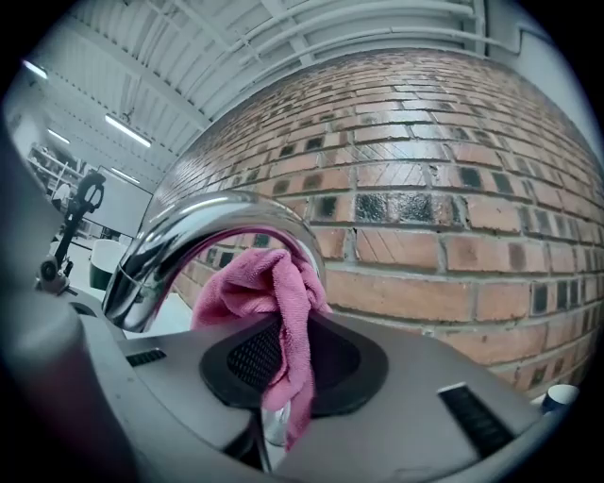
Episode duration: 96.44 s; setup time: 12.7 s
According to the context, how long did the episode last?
96.44 s

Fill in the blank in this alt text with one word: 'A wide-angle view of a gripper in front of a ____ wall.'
Brick

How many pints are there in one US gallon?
8 pints

In this image, is the faucet seen at column 188, row 236 over 8.3 centimetres away from the camera?
No.

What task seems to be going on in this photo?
Wiping a faucet with a cloth

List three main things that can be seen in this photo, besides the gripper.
Pink cloth, chrome faucet, brick wall

